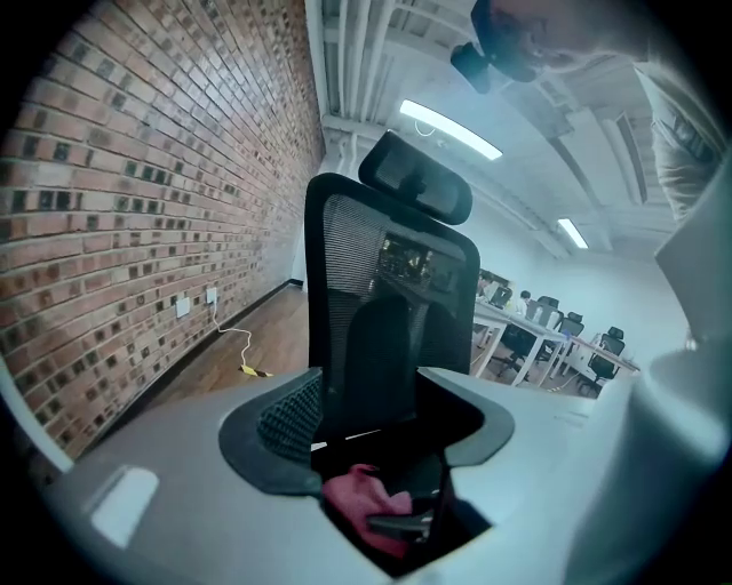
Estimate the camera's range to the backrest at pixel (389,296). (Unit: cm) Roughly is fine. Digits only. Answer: 33
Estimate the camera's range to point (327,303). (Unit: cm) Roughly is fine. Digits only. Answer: 27
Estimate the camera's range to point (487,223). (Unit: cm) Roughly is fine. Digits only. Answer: 289
